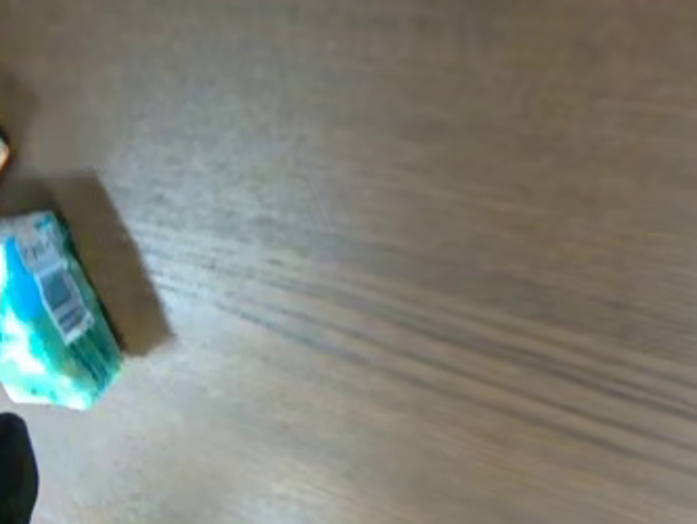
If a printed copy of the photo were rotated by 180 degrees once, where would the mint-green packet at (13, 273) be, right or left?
Right
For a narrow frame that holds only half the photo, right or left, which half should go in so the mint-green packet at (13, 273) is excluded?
Right
